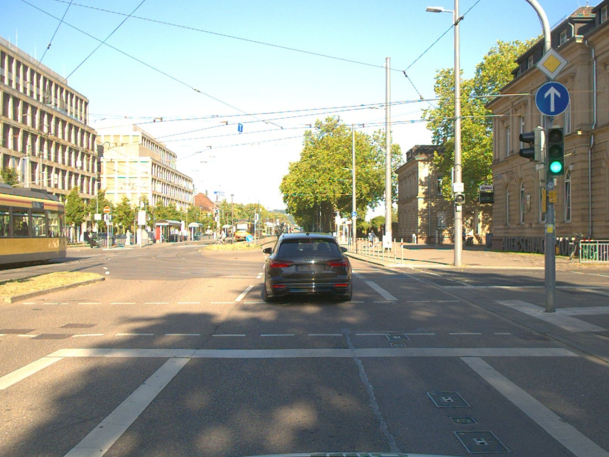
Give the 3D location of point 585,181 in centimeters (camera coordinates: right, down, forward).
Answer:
(1384, -221, 2978)

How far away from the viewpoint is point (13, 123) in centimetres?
8099

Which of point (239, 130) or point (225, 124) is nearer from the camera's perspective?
point (225, 124)

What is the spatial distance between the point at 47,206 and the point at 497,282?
870 inches

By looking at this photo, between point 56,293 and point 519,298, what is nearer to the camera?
point 519,298

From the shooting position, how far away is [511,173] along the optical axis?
39.7m

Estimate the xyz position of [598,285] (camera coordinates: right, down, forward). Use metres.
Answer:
(7.46, 1.37, 15.37)

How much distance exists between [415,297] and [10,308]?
8394 mm

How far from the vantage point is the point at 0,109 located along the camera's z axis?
77856mm

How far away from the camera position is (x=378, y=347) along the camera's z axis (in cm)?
793

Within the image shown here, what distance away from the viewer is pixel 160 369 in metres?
6.77

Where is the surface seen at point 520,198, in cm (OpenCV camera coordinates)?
(1385, -180, 3898)

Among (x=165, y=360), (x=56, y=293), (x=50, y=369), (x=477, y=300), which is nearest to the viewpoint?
(x=50, y=369)

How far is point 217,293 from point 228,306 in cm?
237

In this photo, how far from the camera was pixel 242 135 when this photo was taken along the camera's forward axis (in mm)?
25176

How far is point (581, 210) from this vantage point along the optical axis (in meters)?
29.8

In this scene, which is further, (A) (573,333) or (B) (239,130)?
(B) (239,130)

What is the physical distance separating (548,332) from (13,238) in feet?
76.8

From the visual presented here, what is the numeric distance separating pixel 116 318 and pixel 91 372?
426cm

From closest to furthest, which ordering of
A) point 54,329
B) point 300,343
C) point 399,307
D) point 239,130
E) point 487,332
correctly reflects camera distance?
point 300,343 < point 487,332 < point 54,329 < point 399,307 < point 239,130

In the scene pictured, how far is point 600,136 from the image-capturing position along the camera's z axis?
2882cm

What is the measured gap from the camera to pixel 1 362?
7.27 metres

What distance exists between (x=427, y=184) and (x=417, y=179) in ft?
4.29
